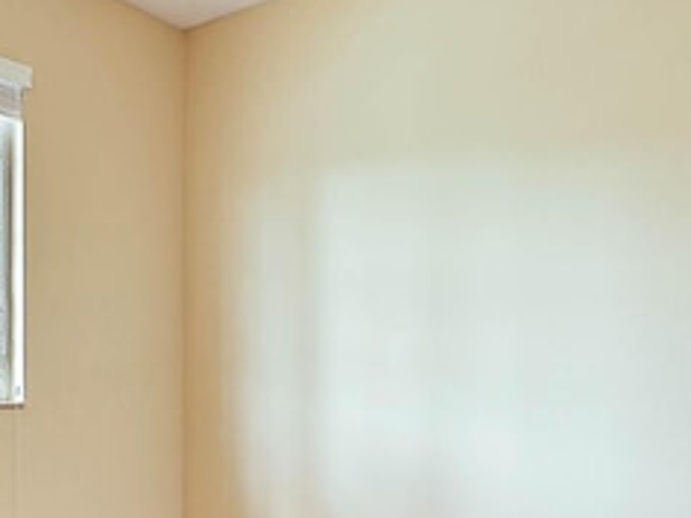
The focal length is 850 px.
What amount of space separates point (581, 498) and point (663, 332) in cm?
61

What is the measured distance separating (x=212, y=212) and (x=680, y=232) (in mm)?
1968

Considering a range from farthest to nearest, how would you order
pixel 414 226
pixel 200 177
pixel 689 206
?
pixel 200 177
pixel 414 226
pixel 689 206

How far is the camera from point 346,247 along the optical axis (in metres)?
3.47

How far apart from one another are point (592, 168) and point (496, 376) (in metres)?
0.77

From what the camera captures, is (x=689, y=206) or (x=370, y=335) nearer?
(x=689, y=206)

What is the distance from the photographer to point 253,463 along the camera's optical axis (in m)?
3.60

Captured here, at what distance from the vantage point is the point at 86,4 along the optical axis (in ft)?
11.6

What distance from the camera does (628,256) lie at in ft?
9.48

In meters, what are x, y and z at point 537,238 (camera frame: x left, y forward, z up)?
(-0.65, 3.06, 0.05)

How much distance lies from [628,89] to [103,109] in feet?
6.62

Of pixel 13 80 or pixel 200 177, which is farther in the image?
pixel 200 177

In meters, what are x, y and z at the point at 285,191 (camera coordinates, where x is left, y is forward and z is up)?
(0.27, 3.67, 0.27)

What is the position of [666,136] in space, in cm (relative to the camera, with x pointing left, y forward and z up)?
(-100, 288, 36)

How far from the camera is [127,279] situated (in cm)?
361

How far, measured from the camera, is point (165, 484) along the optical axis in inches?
145

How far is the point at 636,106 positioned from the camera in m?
2.94

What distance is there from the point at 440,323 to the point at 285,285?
0.75 meters

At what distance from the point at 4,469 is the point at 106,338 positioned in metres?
0.72

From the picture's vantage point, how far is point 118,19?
3.70 m

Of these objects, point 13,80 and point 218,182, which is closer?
point 13,80

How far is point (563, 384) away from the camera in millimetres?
2935

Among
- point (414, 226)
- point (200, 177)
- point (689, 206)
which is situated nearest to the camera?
point (689, 206)
